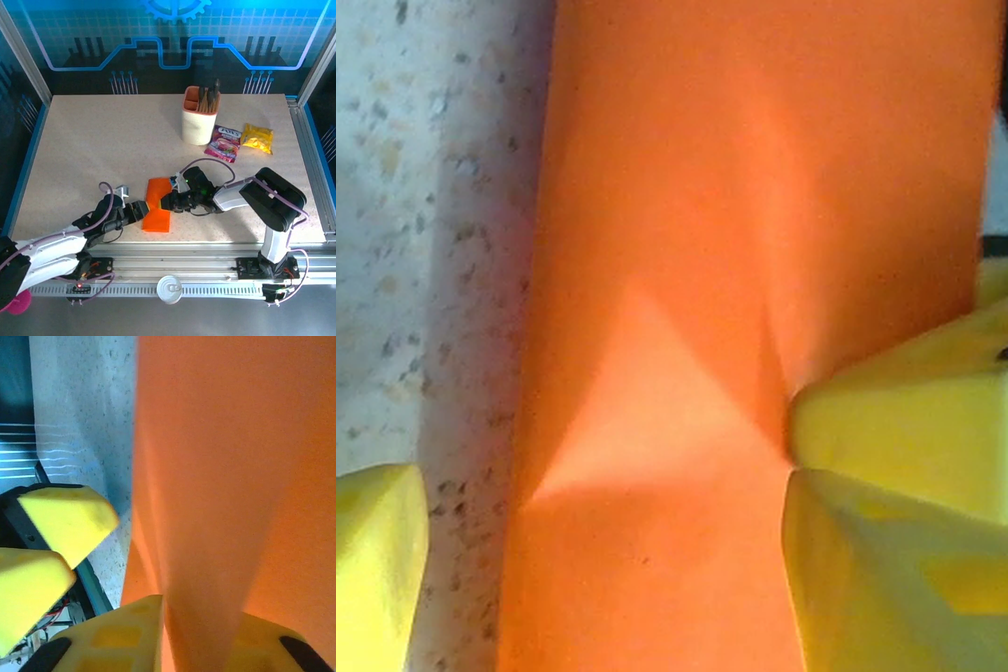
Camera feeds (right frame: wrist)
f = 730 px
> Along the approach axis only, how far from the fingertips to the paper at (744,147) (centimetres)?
5
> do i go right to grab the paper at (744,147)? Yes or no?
yes
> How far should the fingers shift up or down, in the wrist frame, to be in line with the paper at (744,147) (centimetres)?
3 up
